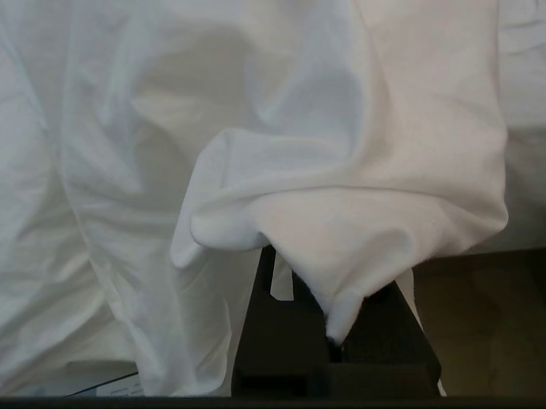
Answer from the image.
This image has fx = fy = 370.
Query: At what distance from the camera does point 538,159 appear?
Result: 333 mm
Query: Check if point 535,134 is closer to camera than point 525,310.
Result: yep
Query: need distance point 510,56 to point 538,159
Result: 101 mm
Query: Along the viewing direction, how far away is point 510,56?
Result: 338 mm
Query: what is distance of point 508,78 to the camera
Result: 333 mm
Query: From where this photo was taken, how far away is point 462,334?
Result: 735 mm
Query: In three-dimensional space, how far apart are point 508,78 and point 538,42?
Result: 44 mm
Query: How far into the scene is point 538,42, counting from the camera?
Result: 332 mm
